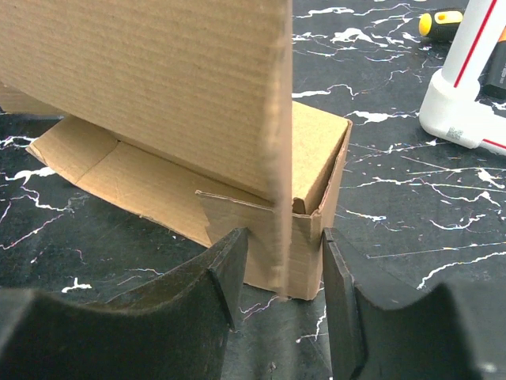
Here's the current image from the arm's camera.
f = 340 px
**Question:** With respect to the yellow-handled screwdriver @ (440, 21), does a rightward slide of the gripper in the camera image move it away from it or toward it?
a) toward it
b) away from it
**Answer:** a)

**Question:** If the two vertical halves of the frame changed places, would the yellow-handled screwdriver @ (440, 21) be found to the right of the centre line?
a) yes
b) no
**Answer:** b)

